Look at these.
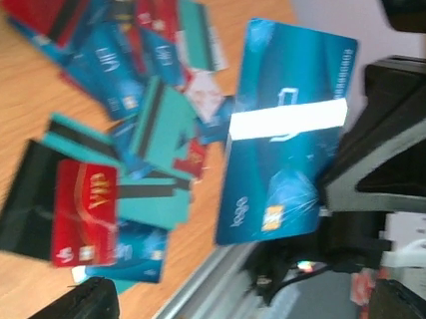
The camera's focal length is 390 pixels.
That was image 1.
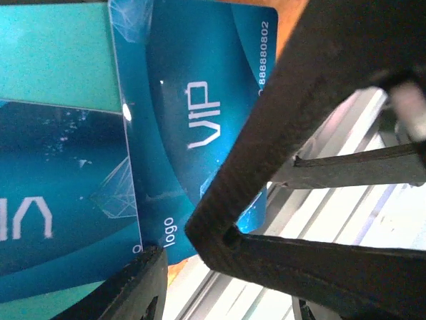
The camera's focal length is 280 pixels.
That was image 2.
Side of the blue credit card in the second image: left.
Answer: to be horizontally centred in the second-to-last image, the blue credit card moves left.
